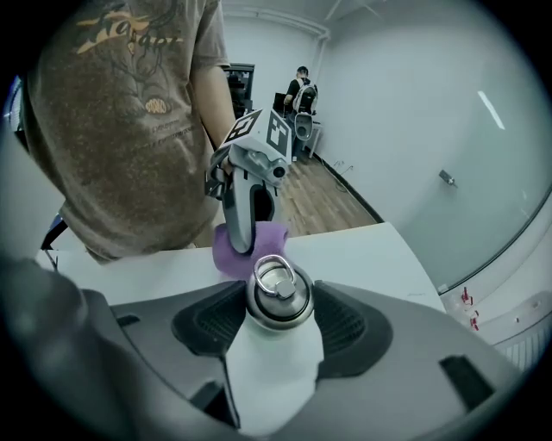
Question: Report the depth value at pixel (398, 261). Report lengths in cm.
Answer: about 28.1 cm

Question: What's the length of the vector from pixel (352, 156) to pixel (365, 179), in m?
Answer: about 0.489 m

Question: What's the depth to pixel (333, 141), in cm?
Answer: about 227.1 cm

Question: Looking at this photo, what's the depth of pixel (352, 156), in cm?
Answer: about 190.4 cm

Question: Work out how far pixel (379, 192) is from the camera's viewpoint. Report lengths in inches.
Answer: about 60.1 in

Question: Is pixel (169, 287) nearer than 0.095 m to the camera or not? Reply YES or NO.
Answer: NO

